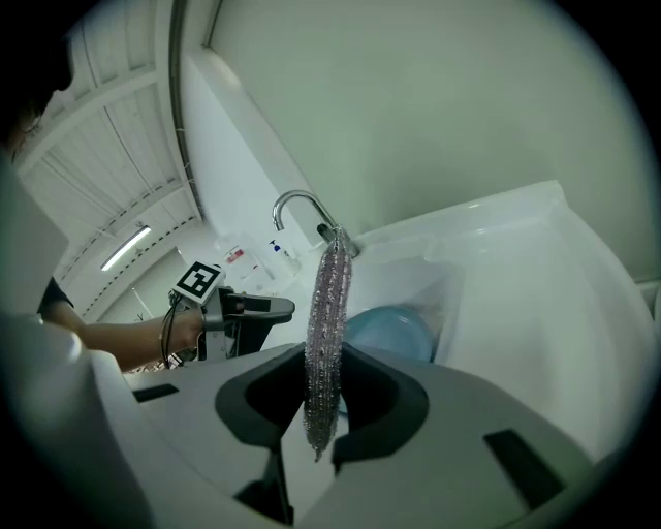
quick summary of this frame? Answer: A gripper holds a long, sparkly pinkish-grey item over a white sink, with a person's arm and a second gripper off to the left.
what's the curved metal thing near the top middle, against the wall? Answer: That's a chrome faucet.
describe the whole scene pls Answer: A wide-angle wrist view looks over a white sink with a faucet and a round blue dish in it, while the jaws in front hold a narrow, glittery strip of material. On the left, a person's hand is on another gripper that carries a black-and-white square marker. Behind are pale walls, a white ceiling and a lit strip light.
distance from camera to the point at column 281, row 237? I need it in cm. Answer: 87.2 cm
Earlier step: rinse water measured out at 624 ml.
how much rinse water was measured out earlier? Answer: It was 624 ml.
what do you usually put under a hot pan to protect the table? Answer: a trivet
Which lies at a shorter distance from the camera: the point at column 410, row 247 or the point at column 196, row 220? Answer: the point at column 410, row 247
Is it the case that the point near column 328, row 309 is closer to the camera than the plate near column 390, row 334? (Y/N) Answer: Y
